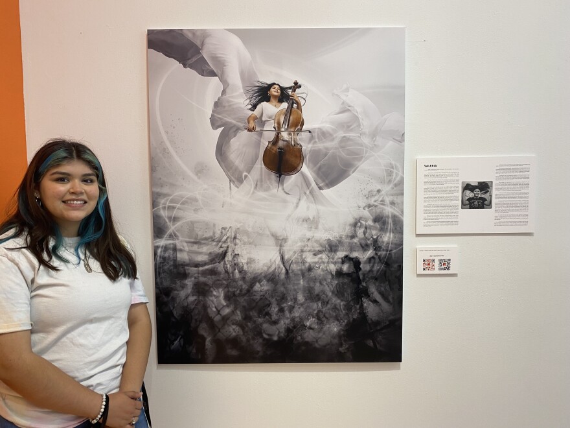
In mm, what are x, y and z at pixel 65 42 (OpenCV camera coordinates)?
(-906, -706, 1411)

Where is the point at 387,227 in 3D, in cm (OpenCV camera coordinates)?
(44, 6, 145)

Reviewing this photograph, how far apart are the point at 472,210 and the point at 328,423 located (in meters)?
1.12

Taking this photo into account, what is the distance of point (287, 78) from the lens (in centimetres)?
142

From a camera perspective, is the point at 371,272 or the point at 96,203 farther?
the point at 371,272

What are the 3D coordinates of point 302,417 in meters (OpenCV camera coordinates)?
(0.08, 0.89, 1.50)

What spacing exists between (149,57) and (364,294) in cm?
133

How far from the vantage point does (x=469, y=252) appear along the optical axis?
4.85 ft

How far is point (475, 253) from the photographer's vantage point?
1.48m

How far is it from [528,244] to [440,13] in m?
1.04

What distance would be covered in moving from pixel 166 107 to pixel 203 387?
121 centimetres

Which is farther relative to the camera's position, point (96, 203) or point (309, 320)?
point (309, 320)

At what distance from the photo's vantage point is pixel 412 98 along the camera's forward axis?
1440 mm

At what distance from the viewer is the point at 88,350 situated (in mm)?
1091

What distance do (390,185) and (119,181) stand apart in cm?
115

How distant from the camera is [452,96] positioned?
1439mm

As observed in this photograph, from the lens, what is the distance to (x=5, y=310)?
97 centimetres

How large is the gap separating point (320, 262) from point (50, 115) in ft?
4.23

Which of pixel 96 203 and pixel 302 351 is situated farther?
pixel 302 351

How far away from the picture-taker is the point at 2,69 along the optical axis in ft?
4.48

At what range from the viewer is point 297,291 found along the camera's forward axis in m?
1.46
